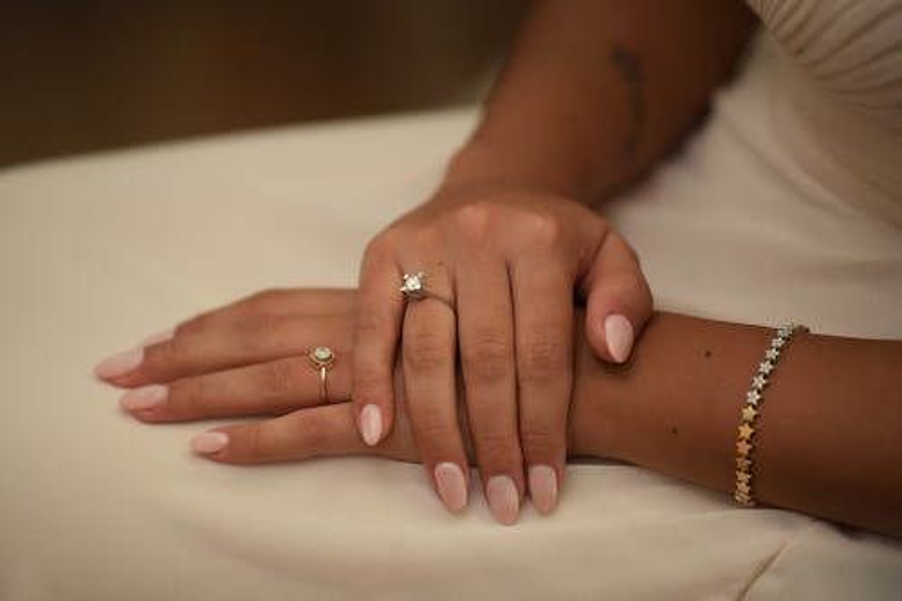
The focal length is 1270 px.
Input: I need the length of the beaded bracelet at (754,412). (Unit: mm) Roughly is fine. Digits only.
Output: 56
